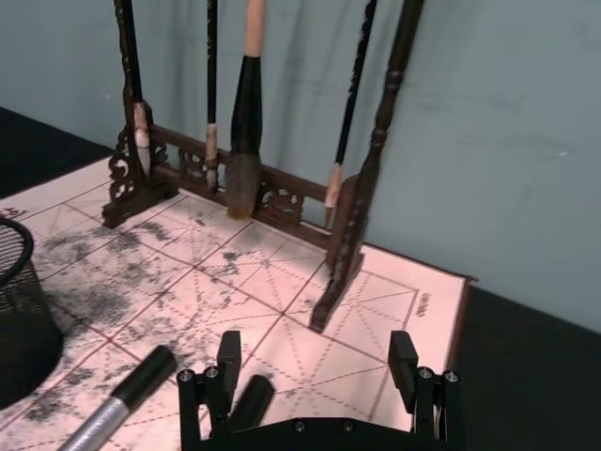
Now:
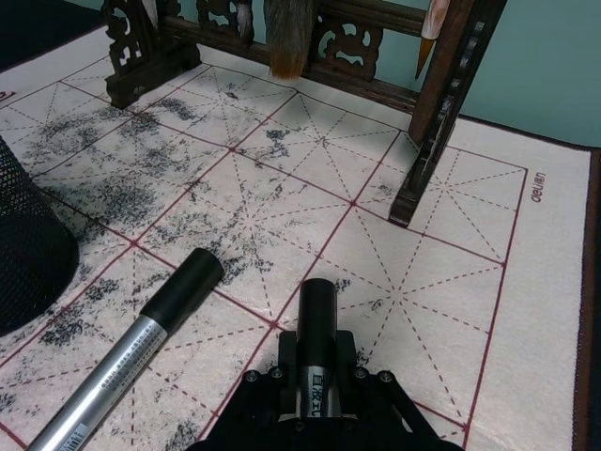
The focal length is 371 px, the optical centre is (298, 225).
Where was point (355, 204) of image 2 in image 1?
[284, 314]
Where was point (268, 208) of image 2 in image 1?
[217, 315]
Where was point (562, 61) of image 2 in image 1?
[435, 215]
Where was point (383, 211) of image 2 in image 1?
[305, 320]
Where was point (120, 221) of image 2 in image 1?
[100, 321]
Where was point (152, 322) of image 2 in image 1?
[118, 402]
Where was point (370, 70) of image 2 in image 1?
[297, 218]
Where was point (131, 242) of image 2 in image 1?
[108, 339]
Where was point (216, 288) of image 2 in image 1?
[169, 378]
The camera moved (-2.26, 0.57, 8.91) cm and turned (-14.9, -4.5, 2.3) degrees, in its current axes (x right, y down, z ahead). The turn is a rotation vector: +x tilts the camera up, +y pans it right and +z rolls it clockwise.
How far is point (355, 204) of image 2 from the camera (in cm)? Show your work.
Match in image 1: (284, 314)
Lens distortion: small
Corrected for the turn = (284, 314) rotated by (14.9, 4.5, -2.3) degrees = (315, 216)
Shift in x = 315 - 355 = -40 px
Pixels from centre = 315 - 298 = 17 px
Depth = (focal length × move right - pixels from centre × move ahead) / shift = (371 × (-2.26) - 17 × 8.91) / (-40) = (-838.46 - 151.47) / (-40) = -989.93 / (-40) = 24.7 cm
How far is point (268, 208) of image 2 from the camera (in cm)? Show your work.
Match in image 1: (217, 315)
Lens distortion: small
Corrected for the turn = (217, 315) rotated by (14.9, 4.5, -2.3) degrees = (251, 219)
Shift in x = 251 - 268 = -17 px
Pixels from centre = 251 - 298 = -47 px
Depth = (focal length × move right - pixels from centre × move ahead) / shift = (371 × (-2.26) - (-47) × 8.91) / (-17) = (-838.46 - (-418.77)) / (-17) = -419.69 / (-17) = 24.7 cm
